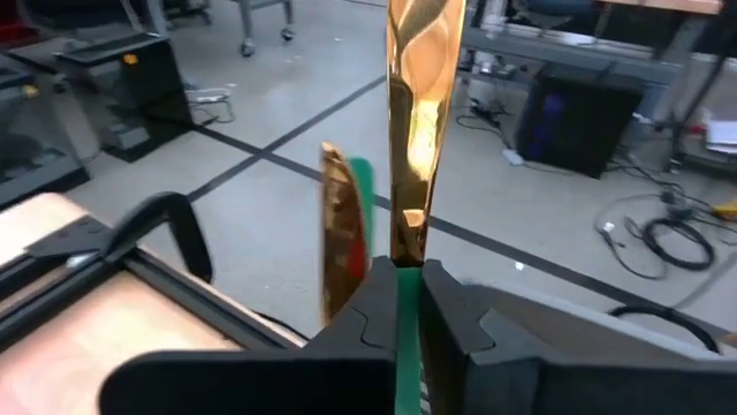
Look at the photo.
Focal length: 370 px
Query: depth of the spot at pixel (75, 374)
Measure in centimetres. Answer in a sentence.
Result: From where the picture was taken, the spot at pixel (75, 374) is about 28.7 centimetres away.
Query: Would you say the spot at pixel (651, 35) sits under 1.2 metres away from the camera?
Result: No
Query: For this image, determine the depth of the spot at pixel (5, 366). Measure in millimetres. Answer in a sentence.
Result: In camera coordinates, the spot at pixel (5, 366) has a depth of 291 millimetres.
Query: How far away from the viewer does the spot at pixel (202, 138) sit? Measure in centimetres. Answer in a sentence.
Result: In this image, the depth of the spot at pixel (202, 138) is roughly 219.0 centimetres.
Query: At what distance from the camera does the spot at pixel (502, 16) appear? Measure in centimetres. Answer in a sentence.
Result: The depth of the spot at pixel (502, 16) is 254.4 centimetres.
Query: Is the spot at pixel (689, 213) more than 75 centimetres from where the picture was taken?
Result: Yes
